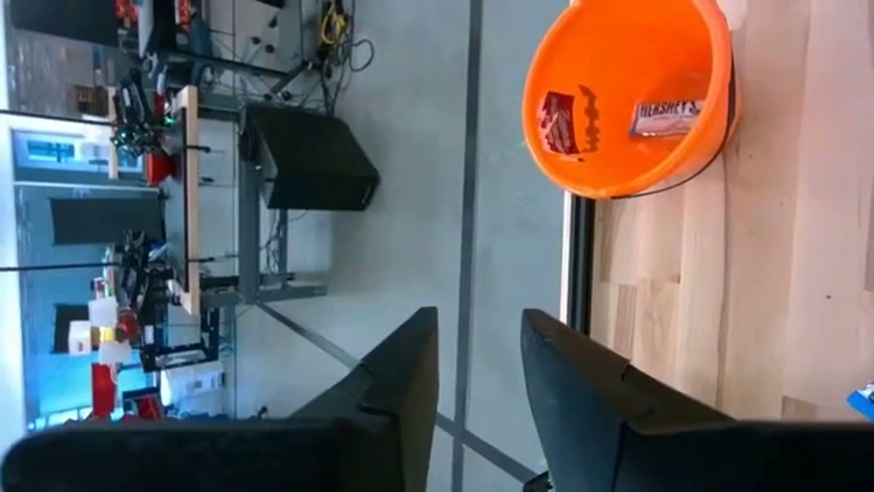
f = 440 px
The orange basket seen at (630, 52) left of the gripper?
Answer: No.
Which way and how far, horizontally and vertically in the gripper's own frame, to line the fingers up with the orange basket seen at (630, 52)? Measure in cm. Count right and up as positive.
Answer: 16.0, 8.8
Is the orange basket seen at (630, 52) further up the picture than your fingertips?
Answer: Yes.
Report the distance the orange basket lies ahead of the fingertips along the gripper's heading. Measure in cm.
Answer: 34.0
